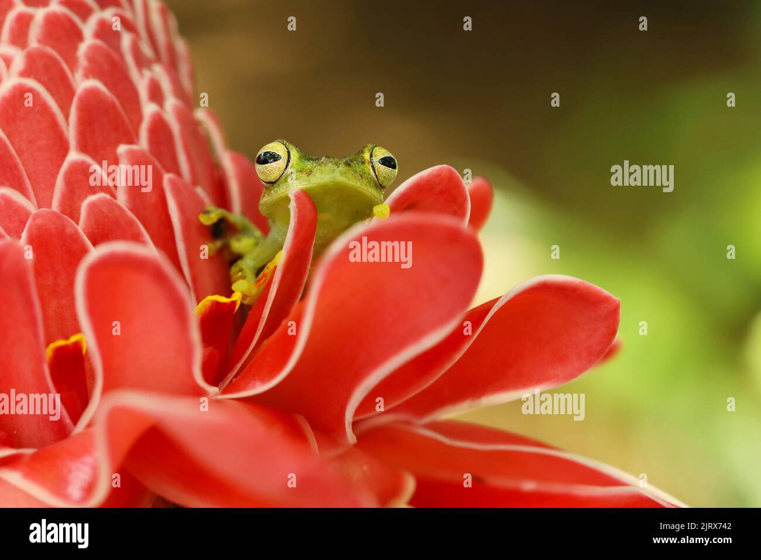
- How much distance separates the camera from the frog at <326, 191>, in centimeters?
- 13.6 centimeters.
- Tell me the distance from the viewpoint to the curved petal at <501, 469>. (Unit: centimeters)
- 11.3 centimeters.
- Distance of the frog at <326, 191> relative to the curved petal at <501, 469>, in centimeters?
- 4.1 centimeters.
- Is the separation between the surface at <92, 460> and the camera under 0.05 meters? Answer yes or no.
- No.
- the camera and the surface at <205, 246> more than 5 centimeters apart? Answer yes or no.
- Yes.
